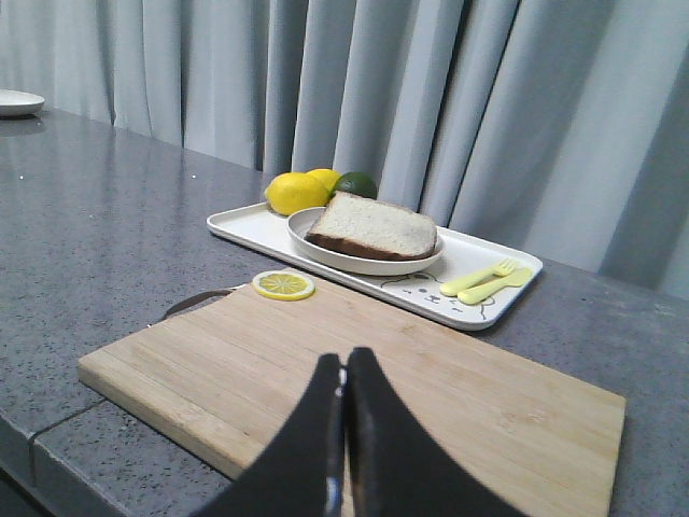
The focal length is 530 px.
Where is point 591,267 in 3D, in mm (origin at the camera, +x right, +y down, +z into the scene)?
(349, 30, 745)

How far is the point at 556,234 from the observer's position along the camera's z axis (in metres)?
0.786

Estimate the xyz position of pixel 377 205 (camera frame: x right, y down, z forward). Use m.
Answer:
(0.045, -0.050, 0.651)

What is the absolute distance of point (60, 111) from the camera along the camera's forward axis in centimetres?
130.1

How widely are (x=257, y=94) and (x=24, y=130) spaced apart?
467mm

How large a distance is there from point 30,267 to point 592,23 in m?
0.727

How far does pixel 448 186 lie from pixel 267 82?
1.290 ft

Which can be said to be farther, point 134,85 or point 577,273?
point 134,85

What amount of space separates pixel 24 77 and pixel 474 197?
48.62 inches

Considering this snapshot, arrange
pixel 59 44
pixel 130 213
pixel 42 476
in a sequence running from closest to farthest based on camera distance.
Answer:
pixel 42 476
pixel 130 213
pixel 59 44

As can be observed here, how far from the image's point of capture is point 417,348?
0.430 meters

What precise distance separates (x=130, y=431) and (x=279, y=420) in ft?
0.295

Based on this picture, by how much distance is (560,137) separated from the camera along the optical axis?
0.764 meters

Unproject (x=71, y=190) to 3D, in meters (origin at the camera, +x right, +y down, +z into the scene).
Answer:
(-0.376, -0.078, 0.746)

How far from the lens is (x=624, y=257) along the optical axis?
73.4cm

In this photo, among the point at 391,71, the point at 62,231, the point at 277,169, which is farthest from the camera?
the point at 277,169

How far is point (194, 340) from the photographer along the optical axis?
15.61 inches

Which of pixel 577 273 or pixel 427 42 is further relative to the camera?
pixel 427 42

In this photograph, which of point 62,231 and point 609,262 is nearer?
point 62,231

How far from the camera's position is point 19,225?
1.976 ft

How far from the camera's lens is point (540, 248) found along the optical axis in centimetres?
80.8

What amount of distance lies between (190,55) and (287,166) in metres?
0.310

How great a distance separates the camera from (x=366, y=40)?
32.57 inches
